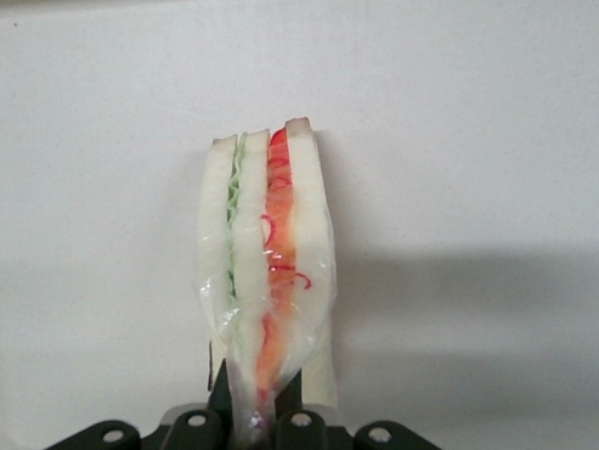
How far does the camera sit from the surface at column 355, row 359? Give it in mm.
244 millimetres.
Checking: how far is the surface at column 585, row 11 from my camera right now? Give it in mm.
215 millimetres.
Work out how far the surface at column 366, row 221 is from the camera's viewpoint. Give it in mm.
236 millimetres.
What's the depth to the surface at column 345, row 392? Give it in mm.
247 millimetres.
what depth is the surface at column 151, row 17 at
Give it in mm.
234 millimetres.
